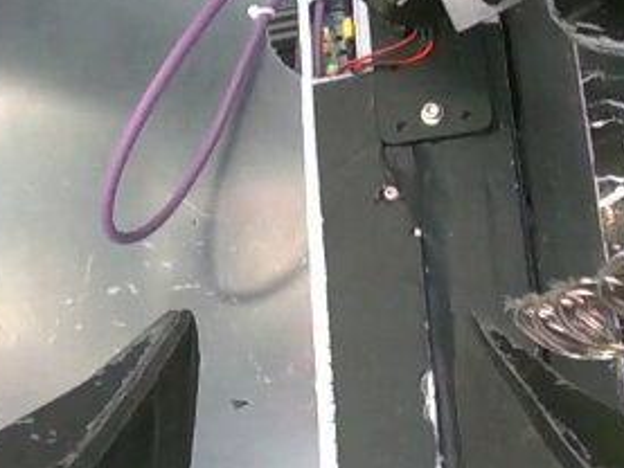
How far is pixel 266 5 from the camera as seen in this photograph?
0.588 metres

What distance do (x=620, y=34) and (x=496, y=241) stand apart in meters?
0.365

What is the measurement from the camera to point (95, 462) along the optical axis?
0.084 meters

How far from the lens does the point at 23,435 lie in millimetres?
93

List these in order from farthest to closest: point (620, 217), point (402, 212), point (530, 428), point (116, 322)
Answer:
point (116, 322), point (402, 212), point (620, 217), point (530, 428)

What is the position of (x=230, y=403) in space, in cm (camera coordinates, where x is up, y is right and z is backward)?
(-10.1, -4.8, -53.2)

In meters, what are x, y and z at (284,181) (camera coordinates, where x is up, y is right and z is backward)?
(0.034, -0.017, -0.557)

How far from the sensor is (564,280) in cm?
49.5

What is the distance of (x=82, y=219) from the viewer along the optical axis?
59.5cm

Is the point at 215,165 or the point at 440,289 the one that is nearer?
the point at 440,289

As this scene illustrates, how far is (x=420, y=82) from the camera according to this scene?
1.755ft

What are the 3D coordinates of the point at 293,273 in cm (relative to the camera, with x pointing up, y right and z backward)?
(-2.4, -1.1, -54.0)

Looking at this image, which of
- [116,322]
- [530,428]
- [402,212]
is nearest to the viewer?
[530,428]

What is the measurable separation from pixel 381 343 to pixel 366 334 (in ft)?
0.035

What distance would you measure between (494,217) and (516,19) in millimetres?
130

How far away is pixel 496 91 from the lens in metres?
0.525

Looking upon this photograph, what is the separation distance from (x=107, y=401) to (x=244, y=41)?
0.510 metres

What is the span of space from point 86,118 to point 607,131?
0.345m

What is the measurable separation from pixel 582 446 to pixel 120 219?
20.59 inches

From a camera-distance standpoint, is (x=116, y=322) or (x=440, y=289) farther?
(x=116, y=322)

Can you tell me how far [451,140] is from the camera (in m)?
0.527

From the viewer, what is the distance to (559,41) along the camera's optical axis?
0.530 m

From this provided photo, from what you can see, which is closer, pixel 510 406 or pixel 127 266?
pixel 510 406
